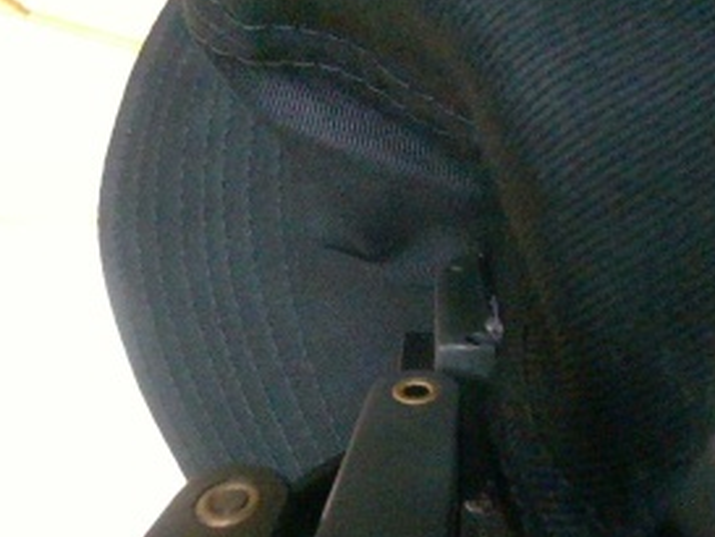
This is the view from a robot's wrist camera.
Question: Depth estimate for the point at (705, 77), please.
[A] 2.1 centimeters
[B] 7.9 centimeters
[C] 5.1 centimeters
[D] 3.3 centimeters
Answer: [C]

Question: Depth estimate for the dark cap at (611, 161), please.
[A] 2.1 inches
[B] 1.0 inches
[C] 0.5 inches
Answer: [A]

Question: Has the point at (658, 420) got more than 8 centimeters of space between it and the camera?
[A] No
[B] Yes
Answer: [A]

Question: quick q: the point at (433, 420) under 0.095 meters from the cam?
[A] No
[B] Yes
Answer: [B]

